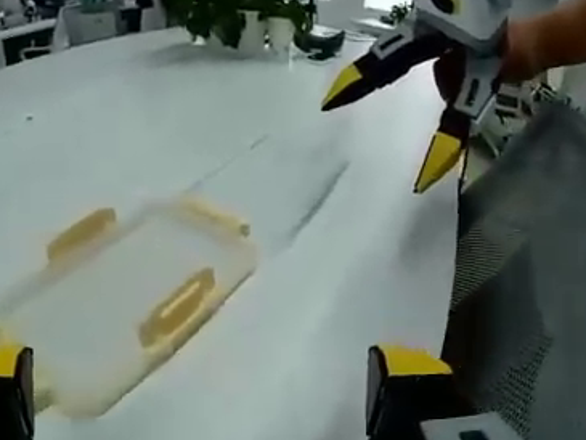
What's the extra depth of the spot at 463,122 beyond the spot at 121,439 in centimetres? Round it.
10 centimetres

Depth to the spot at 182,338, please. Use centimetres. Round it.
18 centimetres

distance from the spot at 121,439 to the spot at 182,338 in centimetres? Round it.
7 centimetres

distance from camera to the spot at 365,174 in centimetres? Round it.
38 centimetres

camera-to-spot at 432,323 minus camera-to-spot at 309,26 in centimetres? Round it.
-59 centimetres

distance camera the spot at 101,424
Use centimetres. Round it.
13 centimetres

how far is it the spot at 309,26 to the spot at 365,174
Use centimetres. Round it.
64 centimetres

